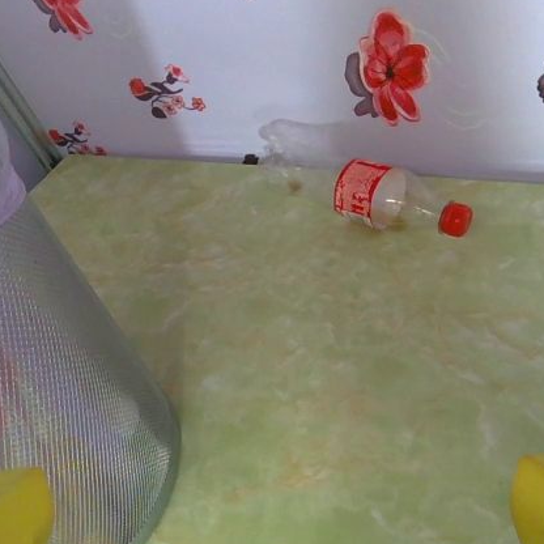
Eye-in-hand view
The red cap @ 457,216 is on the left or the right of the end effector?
right
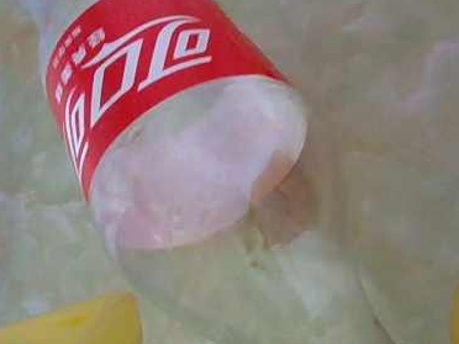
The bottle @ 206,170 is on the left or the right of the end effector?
left
